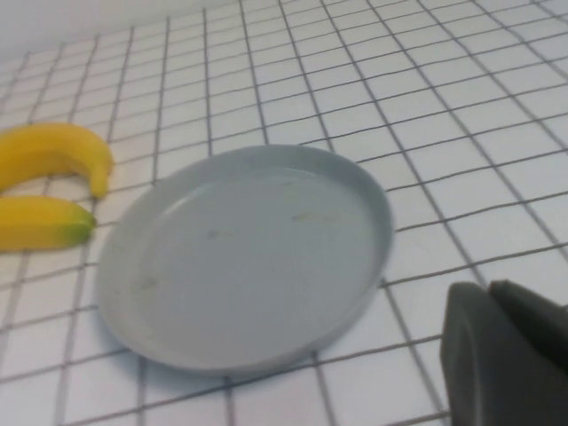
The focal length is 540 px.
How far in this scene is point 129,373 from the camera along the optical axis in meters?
0.30

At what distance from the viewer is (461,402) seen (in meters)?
0.11

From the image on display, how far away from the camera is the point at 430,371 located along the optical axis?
0.847 ft

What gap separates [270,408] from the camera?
0.872 ft

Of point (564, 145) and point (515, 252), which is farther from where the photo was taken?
point (564, 145)

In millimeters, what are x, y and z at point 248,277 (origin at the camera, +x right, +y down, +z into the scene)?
(-20, 33, 331)

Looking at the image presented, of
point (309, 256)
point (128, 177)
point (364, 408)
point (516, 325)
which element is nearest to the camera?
point (516, 325)

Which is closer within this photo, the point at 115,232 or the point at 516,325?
the point at 516,325

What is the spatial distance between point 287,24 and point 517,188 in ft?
1.23

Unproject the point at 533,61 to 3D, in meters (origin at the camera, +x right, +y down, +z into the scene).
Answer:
(0.206, -0.134, 0.445)

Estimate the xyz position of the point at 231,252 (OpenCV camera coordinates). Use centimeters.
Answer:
(-3.3, 1.8, 35.2)

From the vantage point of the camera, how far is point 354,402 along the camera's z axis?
257mm

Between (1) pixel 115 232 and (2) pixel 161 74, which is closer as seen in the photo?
(1) pixel 115 232

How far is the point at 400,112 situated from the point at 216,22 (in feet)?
1.09

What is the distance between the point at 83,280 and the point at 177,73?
29.2 cm

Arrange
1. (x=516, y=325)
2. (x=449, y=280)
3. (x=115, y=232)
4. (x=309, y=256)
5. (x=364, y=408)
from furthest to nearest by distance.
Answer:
(x=115, y=232)
(x=309, y=256)
(x=449, y=280)
(x=364, y=408)
(x=516, y=325)

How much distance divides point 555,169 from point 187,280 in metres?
0.24

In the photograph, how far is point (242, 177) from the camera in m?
0.41

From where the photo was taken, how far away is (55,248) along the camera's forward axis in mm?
400

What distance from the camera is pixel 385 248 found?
31.2 centimetres

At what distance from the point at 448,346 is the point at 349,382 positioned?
0.16 metres

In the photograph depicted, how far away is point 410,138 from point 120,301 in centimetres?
23.5

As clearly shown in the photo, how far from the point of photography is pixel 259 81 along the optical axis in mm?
524
